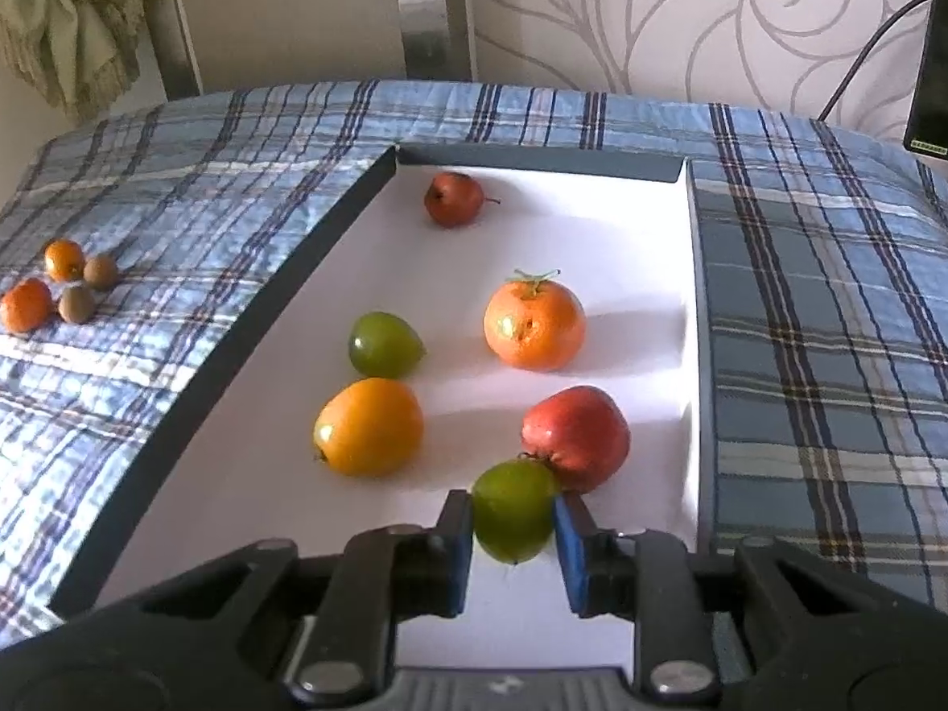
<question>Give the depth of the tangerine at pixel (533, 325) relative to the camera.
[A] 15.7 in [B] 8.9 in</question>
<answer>[B]</answer>
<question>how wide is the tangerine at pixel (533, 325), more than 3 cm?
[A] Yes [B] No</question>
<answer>[A]</answer>
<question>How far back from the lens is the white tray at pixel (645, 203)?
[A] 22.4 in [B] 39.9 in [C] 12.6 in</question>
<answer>[C]</answer>
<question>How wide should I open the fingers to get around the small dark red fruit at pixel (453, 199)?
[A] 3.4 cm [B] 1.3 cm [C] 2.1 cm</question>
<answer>[A]</answer>
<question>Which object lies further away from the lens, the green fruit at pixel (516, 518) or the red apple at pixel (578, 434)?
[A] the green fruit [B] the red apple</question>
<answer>[B]</answer>
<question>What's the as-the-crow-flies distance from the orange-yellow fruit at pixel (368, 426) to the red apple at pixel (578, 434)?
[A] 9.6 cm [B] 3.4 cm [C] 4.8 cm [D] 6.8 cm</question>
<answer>[D]</answer>
